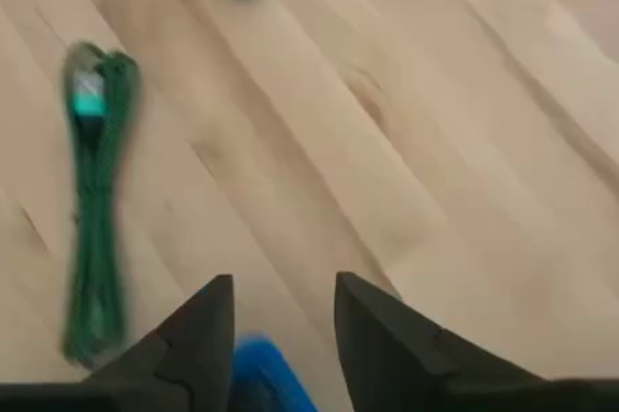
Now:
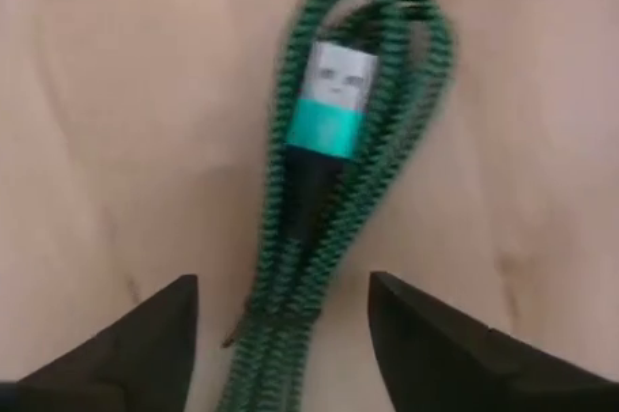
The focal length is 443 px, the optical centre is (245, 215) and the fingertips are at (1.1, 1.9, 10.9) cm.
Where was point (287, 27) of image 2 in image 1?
[63, 69]
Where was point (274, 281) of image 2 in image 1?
[85, 173]
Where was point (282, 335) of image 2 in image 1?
[97, 198]
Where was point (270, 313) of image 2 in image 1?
[89, 188]
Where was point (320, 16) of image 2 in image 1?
[76, 64]
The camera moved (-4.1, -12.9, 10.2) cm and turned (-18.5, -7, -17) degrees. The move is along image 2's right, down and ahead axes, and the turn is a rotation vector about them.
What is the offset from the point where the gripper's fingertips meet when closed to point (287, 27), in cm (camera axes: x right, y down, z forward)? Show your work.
Match in image 1: (63, 69)
Lens distortion: small
Corrected for the turn = (63, 69) rotated by (18.5, 7, 17) degrees = (175, -154)
Shift in y = -154 − 27 = -181 px
Pixels from centre = -154 − 215 = -369 px
Depth = (focal length × move down − pixels from centre × move ahead) / shift = (443 × (-12.9) − (-369) × 10.2) / (-181) = (-5714.7 − (-3763.8)) / (-181) = -1950.9 / (-181) = 10.8 cm
Right of the camera = (x − centre x) × depth / focal length = (287 − 245) × 10.8 / 443 = 1.0 cm
Down from the camera = (y − centre y) × depth / focal length = (27 − 215) × 10.8 / 443 = -4.6 cm
Offset = (right, down, depth) − fingertips = (1.0, -4.6, 10.8) − (1.1, 1.9, 10.9) = (-0.1, -6.5, -0.1) cm
Between the fingers? no
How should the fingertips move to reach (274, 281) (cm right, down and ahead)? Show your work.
Match in image 1: (85, 173)
Lens distortion: small
Corrected for the turn = (85, 173) rotated by (18.5, 7, 17) degrees = (173, -17)
Shift in y = -17 − 281 = -298 px
Pixels from centre = -17 − 215 = -232 px
Depth = (focal length × move down − pixels from centre × move ahead) / shift = (443 × (-12.9) − (-232) × 10.2) / (-298) = (-5714.7 − (-2366.4)) / (-298) = -3348.3 / (-298) = 11.2 cm
Right of the camera = (x − centre x) × depth / focal length = (274 − 245) × 11.2 / 443 = 0.7 cm
Down from the camera = (y − centre y) × depth / focal length = (281 − 215) × 11.2 / 443 = 1.7 cm
Offset = (right, down, depth) − fingertips = (0.7, 1.7, 11.2) − (1.1, 1.9, 10.9) = (-0.4, -0.2, 0.3) cm
Between the fingers? yes
